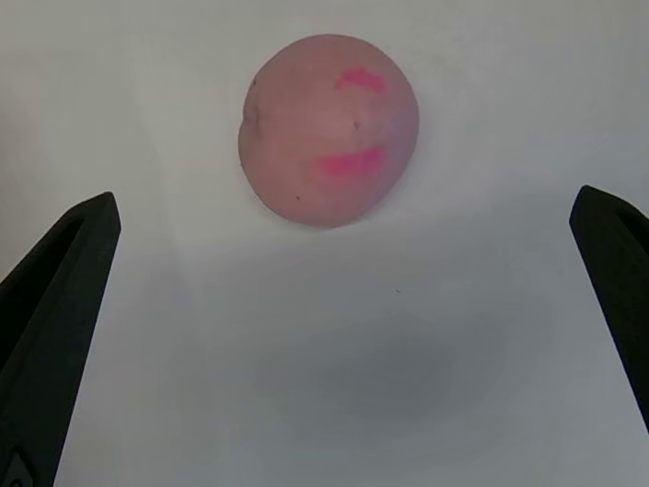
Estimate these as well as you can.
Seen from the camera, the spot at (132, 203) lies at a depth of 24.7 centimeters.
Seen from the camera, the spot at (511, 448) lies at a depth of 26.1 centimeters.
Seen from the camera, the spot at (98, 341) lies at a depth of 25.0 centimeters.
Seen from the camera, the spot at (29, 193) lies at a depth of 24.5 centimeters.
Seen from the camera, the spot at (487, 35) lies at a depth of 24.9 centimeters.
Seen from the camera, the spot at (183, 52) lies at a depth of 24.4 centimeters.
